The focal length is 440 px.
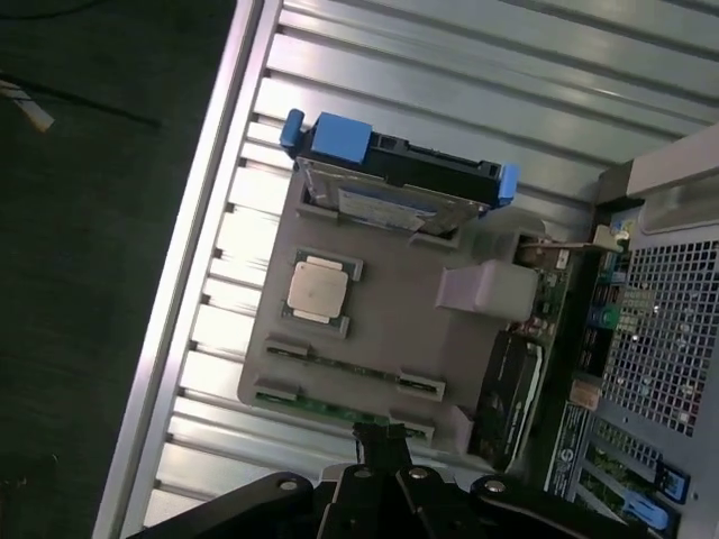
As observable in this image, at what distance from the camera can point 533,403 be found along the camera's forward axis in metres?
0.294

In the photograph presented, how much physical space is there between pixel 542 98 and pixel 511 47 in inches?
2.04

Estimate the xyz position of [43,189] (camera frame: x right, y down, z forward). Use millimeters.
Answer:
(-871, -236, 1208)

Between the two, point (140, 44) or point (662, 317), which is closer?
point (662, 317)

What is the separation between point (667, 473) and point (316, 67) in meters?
0.379

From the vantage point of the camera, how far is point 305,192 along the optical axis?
32.9cm

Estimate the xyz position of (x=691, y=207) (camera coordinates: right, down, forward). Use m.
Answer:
(0.218, -0.044, 0.286)

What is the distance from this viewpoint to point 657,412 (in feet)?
0.853

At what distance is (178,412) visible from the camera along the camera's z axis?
1.212 ft

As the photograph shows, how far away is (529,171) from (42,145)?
1.350m

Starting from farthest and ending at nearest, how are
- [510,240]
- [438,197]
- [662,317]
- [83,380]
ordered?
1. [83,380]
2. [510,240]
3. [662,317]
4. [438,197]

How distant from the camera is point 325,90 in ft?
1.239

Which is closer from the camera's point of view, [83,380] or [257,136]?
[257,136]

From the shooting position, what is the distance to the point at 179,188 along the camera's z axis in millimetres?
1209

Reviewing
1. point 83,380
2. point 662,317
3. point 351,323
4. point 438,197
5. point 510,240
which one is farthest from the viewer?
point 83,380

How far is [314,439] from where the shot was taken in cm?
37.0

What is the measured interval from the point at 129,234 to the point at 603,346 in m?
1.202

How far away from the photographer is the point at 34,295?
1.196 metres

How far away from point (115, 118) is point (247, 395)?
1.166 metres

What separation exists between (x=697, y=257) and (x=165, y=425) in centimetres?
40.3

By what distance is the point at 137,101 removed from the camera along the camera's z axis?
1221mm

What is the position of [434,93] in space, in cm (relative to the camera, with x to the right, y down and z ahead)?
(6.5, -15.6, 38.0)
